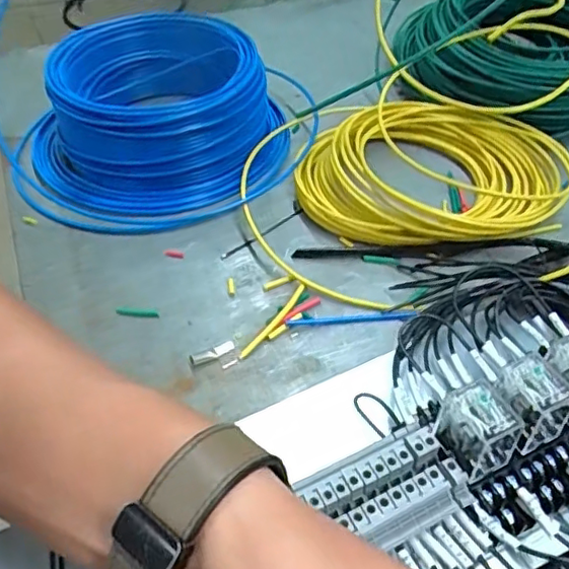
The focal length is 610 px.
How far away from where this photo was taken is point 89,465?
0.653 feet

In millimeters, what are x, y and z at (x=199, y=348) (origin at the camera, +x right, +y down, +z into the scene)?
(-53, 39, 378)

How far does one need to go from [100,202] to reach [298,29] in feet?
1.244

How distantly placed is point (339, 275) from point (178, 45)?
27.0 centimetres

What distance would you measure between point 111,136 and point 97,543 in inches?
12.53

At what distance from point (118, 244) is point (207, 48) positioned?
8.05 inches

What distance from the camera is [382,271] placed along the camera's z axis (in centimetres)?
42.4

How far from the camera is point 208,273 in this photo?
427mm

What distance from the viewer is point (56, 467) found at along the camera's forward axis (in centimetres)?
20.1

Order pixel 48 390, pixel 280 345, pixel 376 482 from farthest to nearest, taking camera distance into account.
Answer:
1. pixel 280 345
2. pixel 376 482
3. pixel 48 390

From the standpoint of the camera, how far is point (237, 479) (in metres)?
0.178

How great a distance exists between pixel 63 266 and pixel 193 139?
132 millimetres

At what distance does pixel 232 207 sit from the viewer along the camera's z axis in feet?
1.569

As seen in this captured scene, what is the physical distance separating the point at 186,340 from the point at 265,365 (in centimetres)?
5.4

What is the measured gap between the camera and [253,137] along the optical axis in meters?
0.489

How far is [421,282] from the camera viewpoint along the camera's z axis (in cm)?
41.3

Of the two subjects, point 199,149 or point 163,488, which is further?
point 199,149

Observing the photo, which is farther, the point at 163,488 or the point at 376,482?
the point at 376,482

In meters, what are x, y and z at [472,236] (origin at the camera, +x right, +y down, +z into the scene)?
(0.132, -0.033, 0.427)

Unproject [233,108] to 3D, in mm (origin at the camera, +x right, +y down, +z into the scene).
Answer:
(-39, -135, 466)

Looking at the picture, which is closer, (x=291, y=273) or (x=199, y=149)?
(x=291, y=273)

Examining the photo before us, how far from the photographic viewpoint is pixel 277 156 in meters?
0.524

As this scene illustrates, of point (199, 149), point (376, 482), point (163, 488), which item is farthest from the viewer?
point (199, 149)
